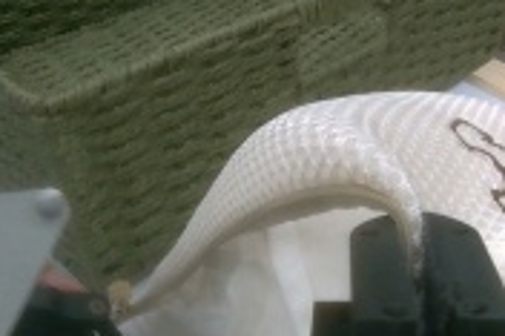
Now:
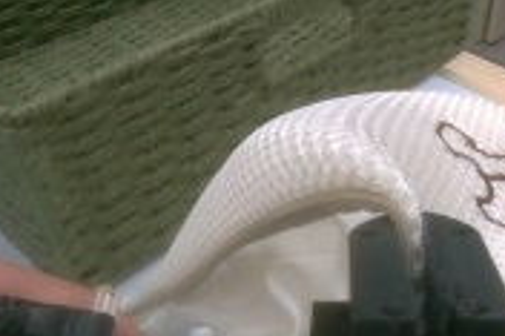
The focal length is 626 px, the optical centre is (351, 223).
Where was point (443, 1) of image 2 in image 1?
[477, 6]
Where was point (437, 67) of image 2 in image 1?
[466, 73]
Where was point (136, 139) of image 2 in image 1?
[167, 133]
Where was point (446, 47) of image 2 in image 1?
[477, 53]
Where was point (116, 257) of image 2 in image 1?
[139, 252]
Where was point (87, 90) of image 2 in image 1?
[123, 82]
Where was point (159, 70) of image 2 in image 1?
[194, 64]
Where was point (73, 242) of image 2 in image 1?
[97, 236]
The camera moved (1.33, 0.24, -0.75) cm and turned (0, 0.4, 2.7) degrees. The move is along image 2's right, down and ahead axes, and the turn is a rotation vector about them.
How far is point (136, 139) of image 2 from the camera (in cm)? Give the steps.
In image 1: (167, 133)
Lens distortion: small
With the camera's turn undone = (167, 133) rotated by (0, -0.4, -2.7) degrees = (158, 142)
Disparity in x = 158 - 136 = 22 px
Pixels from centre = 158 - 351 = -193 px
Depth = (focal length * move right - pixels from centre * move ahead) / disparity = (626 * 1.33 - (-193) * (-0.75)) / 22 = (832.58 - 144.75) / 22 = 687.83 / 22 = 31.3 cm
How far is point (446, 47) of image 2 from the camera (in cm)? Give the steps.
In image 1: (477, 53)
Lens distortion: small
With the camera's turn undone = (477, 53) rotated by (0, -0.4, -2.7) degrees = (464, 48)
Disparity in x = 464 - 446 = 18 px
Pixels from centre = 464 - 351 = 113 px
Depth = (focal length * move right - pixels from centre * move ahead) / disparity = (626 * 1.33 - 113 * (-0.75)) / 18 = (832.58 - (-84.75)) / 18 = 917.33 / 18 = 51.0 cm
